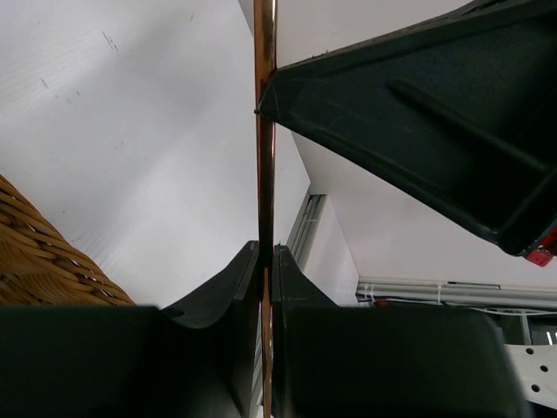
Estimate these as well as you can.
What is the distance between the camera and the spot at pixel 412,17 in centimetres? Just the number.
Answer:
42.0
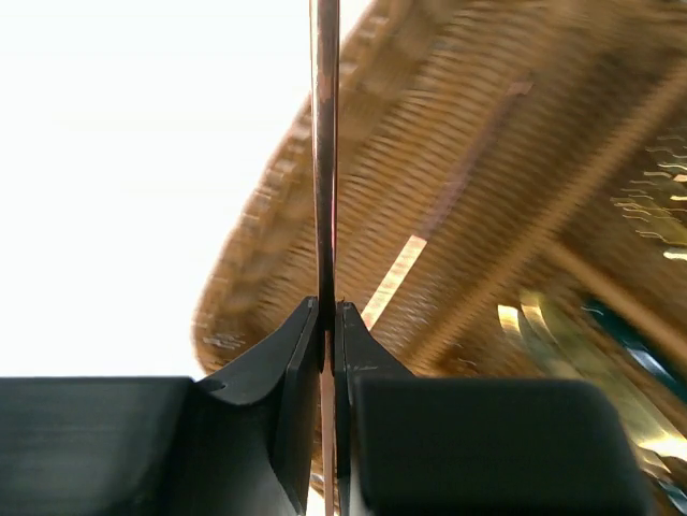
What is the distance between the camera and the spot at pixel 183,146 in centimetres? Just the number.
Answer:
32.6
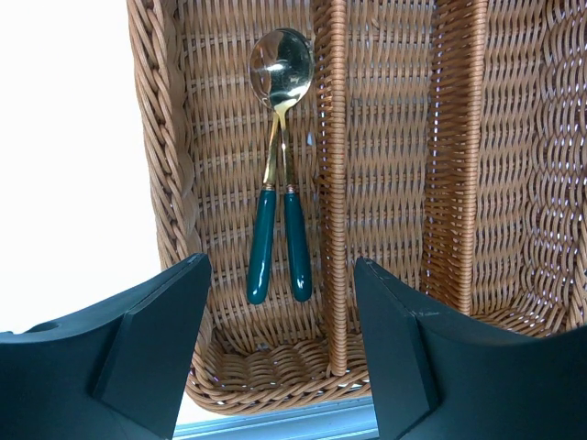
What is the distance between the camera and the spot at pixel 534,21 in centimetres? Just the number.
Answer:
26.5
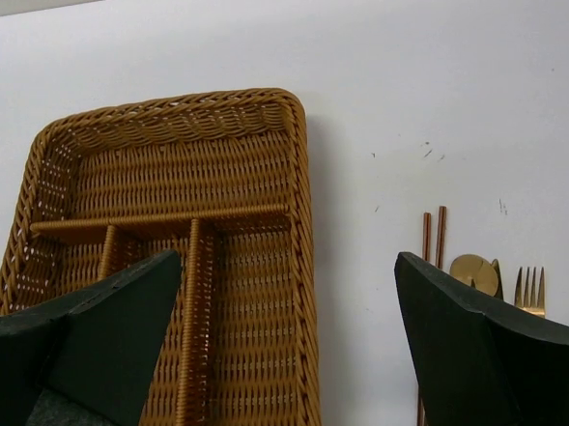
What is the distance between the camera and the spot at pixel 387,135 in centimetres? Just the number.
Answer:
39.6
